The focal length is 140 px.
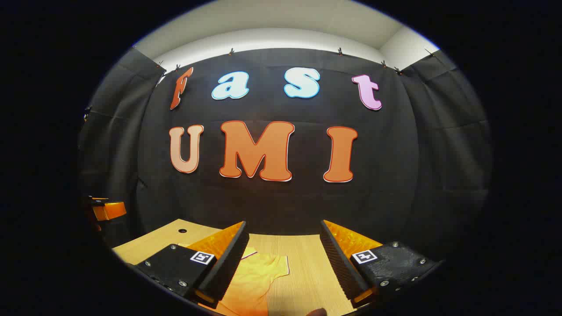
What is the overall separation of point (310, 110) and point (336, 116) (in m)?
0.138

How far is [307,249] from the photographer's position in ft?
1.740

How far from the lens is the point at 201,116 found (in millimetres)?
634

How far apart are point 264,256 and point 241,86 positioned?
3.076ft

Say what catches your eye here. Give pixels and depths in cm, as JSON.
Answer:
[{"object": "desk", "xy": [307, 263], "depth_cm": 41.0}]

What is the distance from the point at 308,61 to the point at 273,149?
64.2 centimetres

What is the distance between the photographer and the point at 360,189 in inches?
26.23

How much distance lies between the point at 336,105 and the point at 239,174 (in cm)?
63.4

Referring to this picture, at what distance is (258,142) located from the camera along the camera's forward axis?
0.645m

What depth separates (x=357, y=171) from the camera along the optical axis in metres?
0.657

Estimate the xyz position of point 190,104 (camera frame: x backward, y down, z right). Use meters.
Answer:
(-0.621, -0.375, -0.525)

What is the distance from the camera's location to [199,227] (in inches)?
25.33

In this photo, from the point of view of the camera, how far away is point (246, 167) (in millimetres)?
655

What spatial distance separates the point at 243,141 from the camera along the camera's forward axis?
64.7 centimetres

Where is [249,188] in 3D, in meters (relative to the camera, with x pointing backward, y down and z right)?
(-0.666, 0.153, -0.161)
